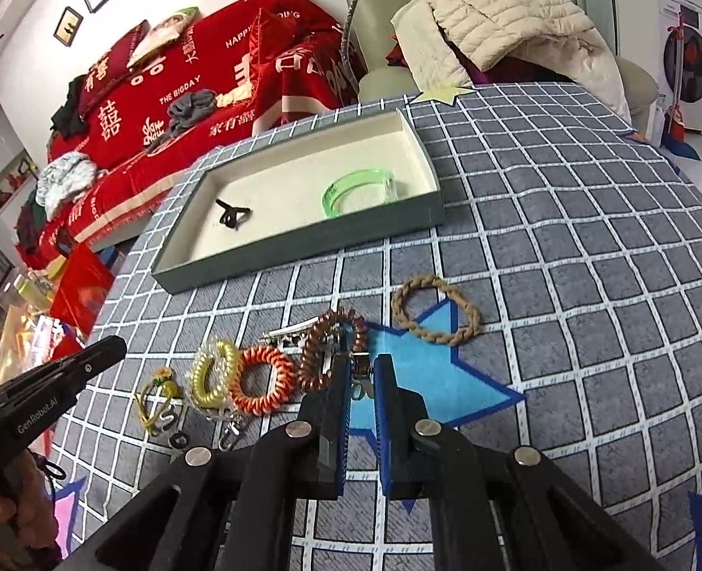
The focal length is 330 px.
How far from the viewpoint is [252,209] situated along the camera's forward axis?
366 millimetres

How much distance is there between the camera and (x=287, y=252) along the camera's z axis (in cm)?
27.8

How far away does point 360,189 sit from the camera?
32.4cm

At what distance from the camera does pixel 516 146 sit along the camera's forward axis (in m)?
0.311

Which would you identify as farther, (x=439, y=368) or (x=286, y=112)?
(x=286, y=112)

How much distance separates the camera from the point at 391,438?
0.238 feet

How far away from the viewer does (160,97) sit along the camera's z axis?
141.5 cm

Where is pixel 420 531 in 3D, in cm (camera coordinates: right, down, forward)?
(3.5, 12.7, 13.1)

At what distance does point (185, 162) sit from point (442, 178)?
1.200 m

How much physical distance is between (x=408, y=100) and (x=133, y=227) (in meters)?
1.567

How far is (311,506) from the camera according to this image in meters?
0.154

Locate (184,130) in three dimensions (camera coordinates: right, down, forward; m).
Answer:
(-0.750, -0.691, 1.204)

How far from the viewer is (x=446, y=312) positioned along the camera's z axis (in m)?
0.211

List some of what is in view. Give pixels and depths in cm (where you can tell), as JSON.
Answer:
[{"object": "green bangle", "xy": [357, 190]}, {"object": "black hair clip", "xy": [232, 215], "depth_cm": 34.9}, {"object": "small silver metal clip", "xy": [359, 373]}, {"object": "round table", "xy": [606, 240], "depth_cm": 20.1}, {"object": "shallow grey box", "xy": [293, 251], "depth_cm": 27.8}]

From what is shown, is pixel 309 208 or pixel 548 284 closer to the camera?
pixel 548 284

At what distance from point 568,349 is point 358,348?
0.135 metres

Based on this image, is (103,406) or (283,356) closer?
(283,356)

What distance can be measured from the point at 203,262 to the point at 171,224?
0.212 metres
